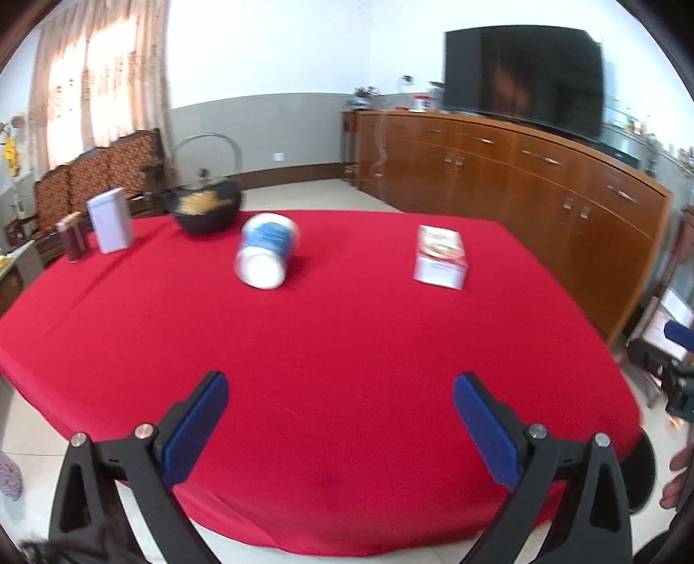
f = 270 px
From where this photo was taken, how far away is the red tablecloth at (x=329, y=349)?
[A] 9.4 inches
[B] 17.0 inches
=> A
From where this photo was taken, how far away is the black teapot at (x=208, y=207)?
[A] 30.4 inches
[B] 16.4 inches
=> B
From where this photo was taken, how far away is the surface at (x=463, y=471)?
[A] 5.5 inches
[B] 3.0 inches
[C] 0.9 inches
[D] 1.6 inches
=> A
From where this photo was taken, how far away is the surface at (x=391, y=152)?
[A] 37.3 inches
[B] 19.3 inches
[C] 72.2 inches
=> C
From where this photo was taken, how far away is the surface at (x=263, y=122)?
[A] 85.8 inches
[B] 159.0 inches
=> A
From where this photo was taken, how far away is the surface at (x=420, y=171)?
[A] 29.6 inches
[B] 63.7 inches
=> B
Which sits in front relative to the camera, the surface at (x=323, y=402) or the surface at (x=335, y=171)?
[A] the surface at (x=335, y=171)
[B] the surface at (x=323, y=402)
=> B
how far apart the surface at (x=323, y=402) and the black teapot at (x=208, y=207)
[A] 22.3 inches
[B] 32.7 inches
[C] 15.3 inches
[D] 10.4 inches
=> C
